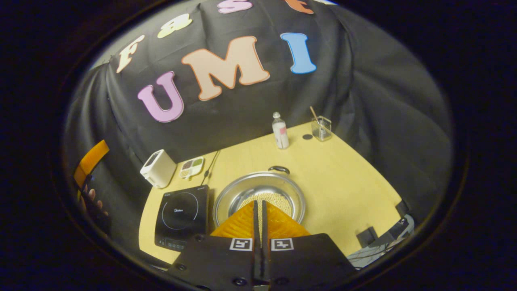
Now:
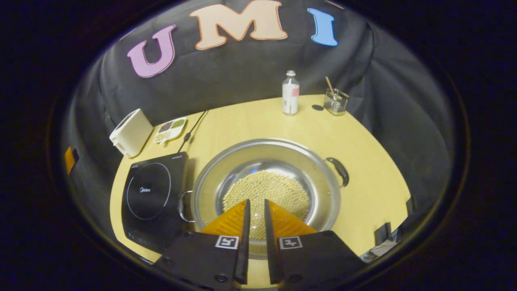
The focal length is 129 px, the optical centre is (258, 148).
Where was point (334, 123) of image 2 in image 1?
[322, 149]
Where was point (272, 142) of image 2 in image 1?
[265, 174]
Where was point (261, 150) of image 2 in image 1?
[258, 180]
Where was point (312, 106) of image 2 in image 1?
[303, 136]
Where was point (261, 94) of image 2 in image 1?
[260, 132]
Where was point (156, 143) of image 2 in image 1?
[181, 178]
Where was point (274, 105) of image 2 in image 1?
[270, 141]
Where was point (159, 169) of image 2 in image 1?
[187, 197]
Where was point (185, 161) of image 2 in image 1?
[207, 191]
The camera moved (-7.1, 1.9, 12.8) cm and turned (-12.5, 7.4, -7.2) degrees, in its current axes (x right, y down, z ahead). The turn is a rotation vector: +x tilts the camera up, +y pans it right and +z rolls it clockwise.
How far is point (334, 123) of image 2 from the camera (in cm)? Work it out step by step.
Match in image 1: (322, 149)
Lens distortion: too large to triangulate
Depth: about 41.9 cm
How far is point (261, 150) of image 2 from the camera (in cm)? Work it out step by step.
Match in image 1: (258, 180)
Lens distortion: too large to triangulate
Depth: about 28.4 cm
